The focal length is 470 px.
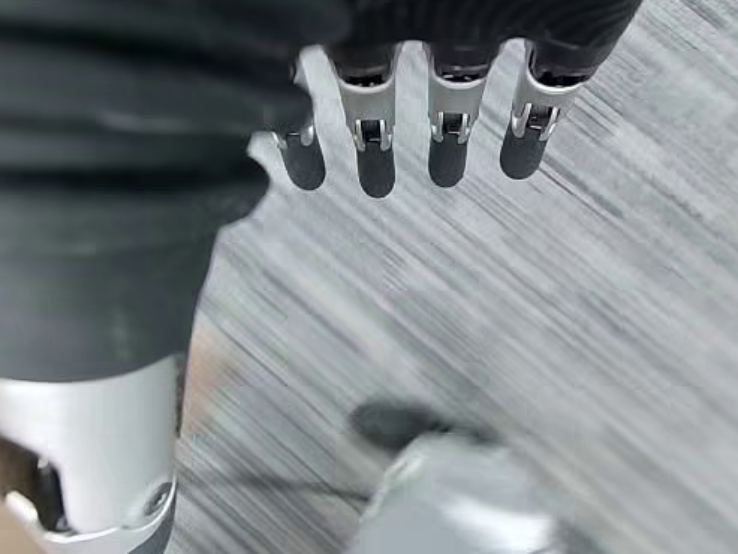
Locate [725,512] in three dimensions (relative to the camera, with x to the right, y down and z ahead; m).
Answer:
(0.424, 0.281, 0.558)

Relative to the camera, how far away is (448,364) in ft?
1.97

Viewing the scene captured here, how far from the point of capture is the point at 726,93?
2.023 feet

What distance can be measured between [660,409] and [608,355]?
3.43 inches

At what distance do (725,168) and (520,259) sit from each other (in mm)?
279

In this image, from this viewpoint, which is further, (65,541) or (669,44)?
(669,44)

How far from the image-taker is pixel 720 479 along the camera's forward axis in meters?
0.56

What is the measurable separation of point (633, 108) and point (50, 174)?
2.350ft

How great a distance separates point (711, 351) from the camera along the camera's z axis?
0.58m

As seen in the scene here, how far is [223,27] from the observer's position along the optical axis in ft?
0.17

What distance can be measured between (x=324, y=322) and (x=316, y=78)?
1.107 ft

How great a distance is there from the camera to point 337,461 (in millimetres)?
600

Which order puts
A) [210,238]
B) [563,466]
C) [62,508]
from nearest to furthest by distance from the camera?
[210,238] → [62,508] → [563,466]

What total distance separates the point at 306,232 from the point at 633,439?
19.12 inches

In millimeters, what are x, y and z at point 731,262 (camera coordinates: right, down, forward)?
(448, -17, 592)

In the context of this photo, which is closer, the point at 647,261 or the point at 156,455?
the point at 156,455

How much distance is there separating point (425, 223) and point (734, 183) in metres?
0.39

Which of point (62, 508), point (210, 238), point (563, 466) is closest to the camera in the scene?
point (210, 238)

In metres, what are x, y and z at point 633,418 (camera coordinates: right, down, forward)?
(0.324, 0.174, 0.579)

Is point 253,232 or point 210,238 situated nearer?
point 210,238

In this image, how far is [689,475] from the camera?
22.28 inches

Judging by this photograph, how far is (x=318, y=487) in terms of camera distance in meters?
0.60

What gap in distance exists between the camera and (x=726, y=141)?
2.002 ft
